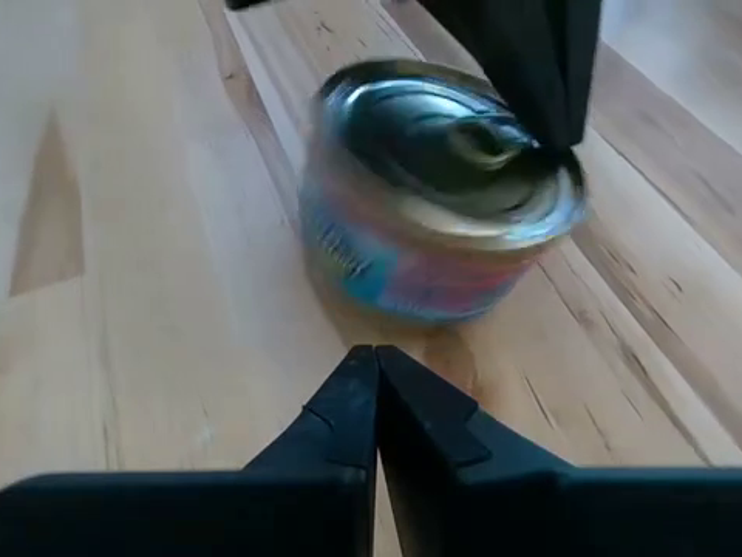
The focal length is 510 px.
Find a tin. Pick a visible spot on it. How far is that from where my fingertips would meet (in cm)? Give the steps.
Where the fingertips would meet: pixel (378, 365), depth ≈ 10.9 cm
Tin: pixel (441, 200), depth ≈ 13.6 cm
Ahead = object depth − fingertip depth = 13.6 − 10.9 = 2.7 cm
Right of the fingertips ≈ 2.0 cm
Down from the fingertips ≈ -4.0 cm
Straight-line distance = √(ahead² + right² + down²) = √(2.7² + 2.0² + (-4.0)²) = 5.2 cm
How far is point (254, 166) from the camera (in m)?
0.227
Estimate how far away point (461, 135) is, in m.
0.149
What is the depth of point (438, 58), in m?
0.260
